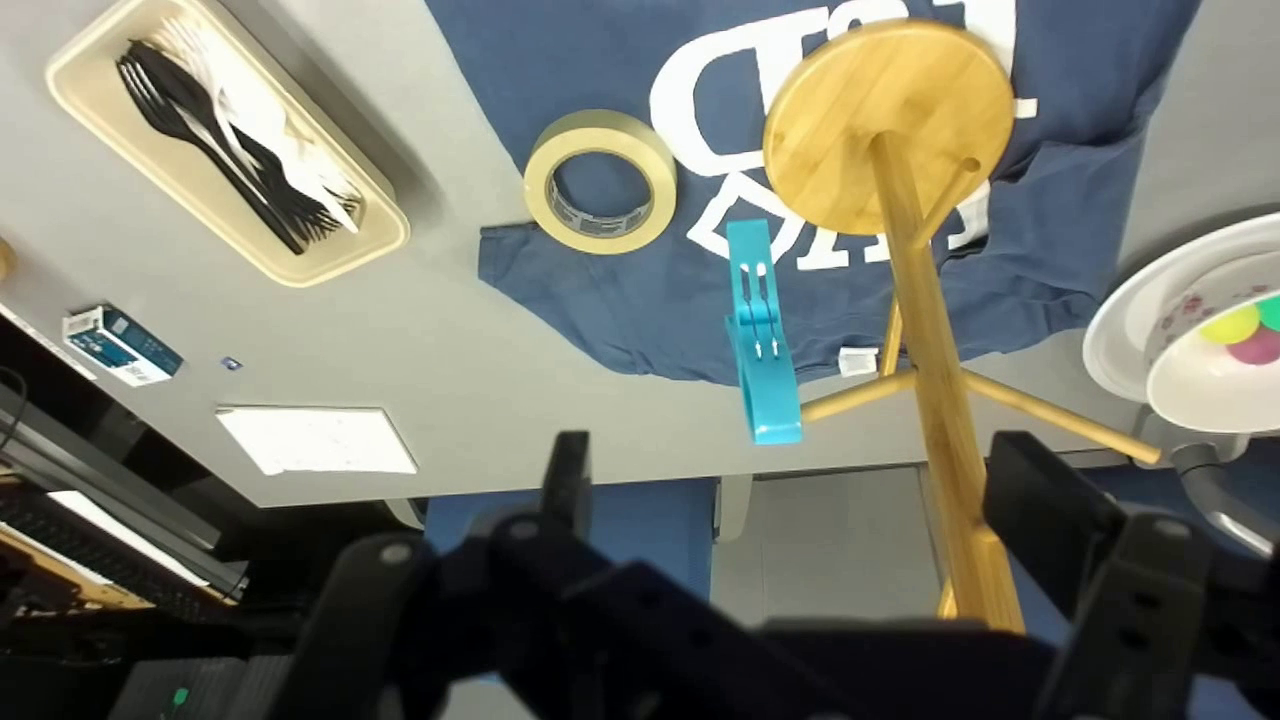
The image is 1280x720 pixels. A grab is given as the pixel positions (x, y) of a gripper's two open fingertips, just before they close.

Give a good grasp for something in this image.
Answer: [[517, 155], [571, 170]]

